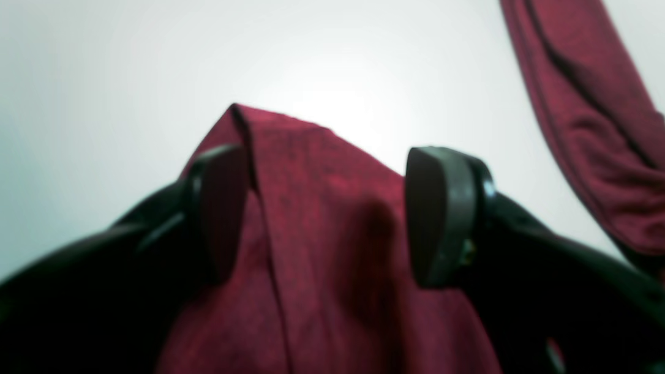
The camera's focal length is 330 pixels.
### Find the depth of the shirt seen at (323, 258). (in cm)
14 centimetres

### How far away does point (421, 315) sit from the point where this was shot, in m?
0.14 metres

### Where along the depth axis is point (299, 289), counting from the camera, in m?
0.13 metres

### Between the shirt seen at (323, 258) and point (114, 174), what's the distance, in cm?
9 centimetres

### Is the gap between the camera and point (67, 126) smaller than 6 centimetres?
No

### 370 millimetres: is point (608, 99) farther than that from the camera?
No

